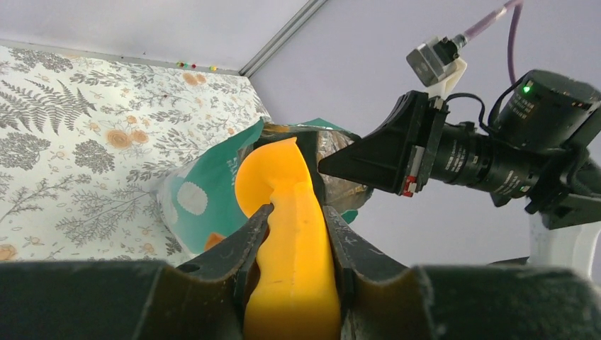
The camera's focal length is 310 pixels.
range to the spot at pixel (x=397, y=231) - 889 mm
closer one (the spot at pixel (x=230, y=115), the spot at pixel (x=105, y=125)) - the spot at pixel (x=105, y=125)
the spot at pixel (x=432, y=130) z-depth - 277 mm
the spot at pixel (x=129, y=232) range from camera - 470 mm
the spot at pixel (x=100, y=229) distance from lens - 442 mm
